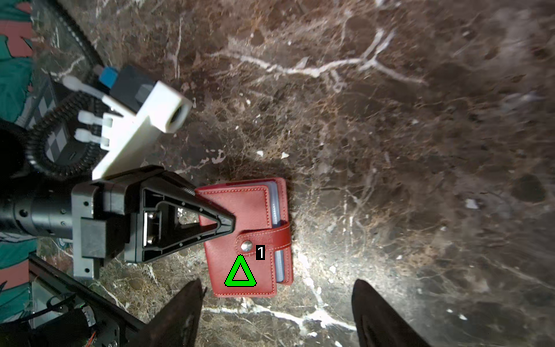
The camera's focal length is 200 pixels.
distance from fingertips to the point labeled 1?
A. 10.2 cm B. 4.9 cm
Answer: A
